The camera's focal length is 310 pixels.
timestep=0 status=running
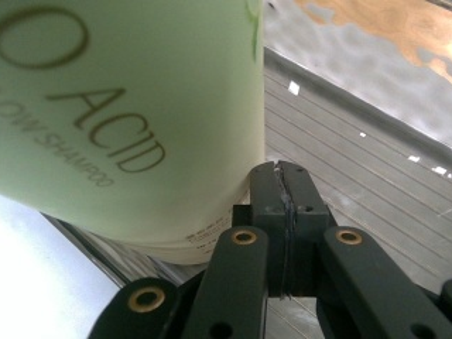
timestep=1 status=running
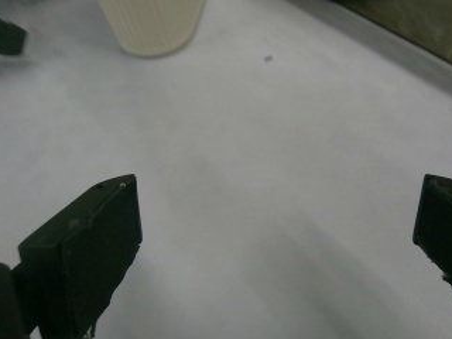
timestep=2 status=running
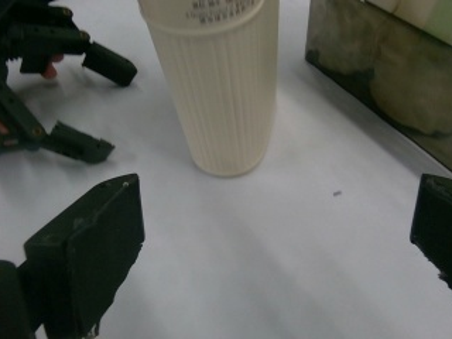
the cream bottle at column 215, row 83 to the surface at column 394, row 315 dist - 156 mm
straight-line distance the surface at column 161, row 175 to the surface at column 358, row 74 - 166 mm
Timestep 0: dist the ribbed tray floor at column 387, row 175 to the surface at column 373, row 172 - 8 mm
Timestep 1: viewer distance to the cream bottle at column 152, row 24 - 194 mm
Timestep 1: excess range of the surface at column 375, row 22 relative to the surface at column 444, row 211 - 123 mm
